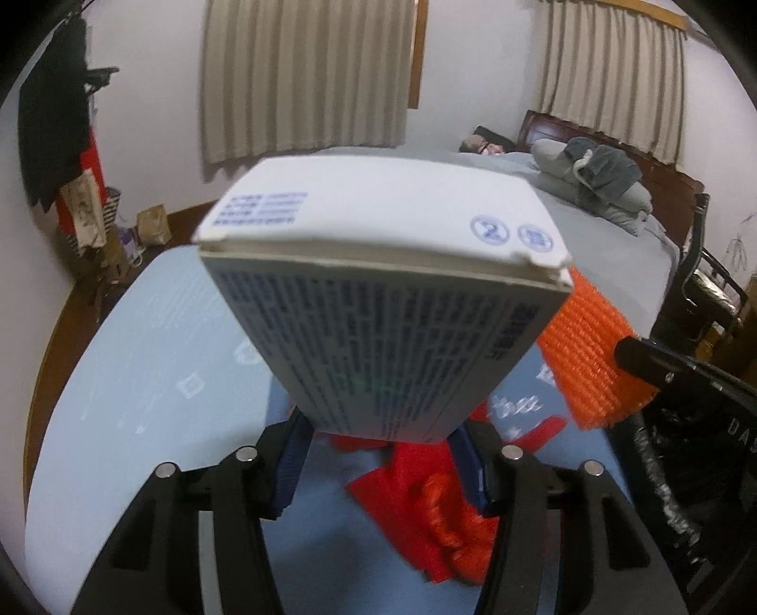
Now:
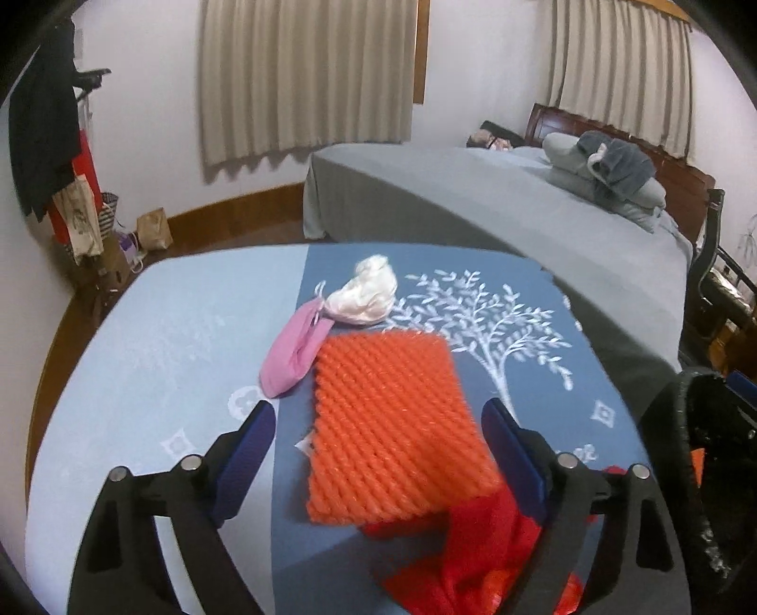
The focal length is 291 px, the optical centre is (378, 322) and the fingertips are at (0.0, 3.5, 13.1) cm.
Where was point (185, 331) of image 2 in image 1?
[197, 298]
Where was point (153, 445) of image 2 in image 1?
[170, 386]
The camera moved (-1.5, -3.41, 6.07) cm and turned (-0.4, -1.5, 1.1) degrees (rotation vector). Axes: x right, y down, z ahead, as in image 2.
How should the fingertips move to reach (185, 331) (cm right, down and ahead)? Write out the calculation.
Same point in image 1: (197, 298)
Lens distortion: too large to triangulate
Depth ≈ 24.3 cm
Right of the camera ≈ -19.2 cm
Down from the camera ≈ 0.9 cm
Offset = (right, down, depth) - fingertips = (-19.2, 0.9, 24.3) - (0.0, 3.5, 13.1) = (-19.2, -2.6, 11.2) cm
Between the fingers? no
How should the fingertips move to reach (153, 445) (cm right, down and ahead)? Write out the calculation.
Same point in image 1: (170, 386)
Lens distortion: too large to triangulate
Depth ≈ 15.4 cm
Right of the camera ≈ -16.8 cm
Down from the camera ≈ 9.2 cm
Offset = (right, down, depth) - fingertips = (-16.8, 9.2, 15.4) - (0.0, 3.5, 13.1) = (-16.8, 5.7, 2.3) cm
Between the fingers? no
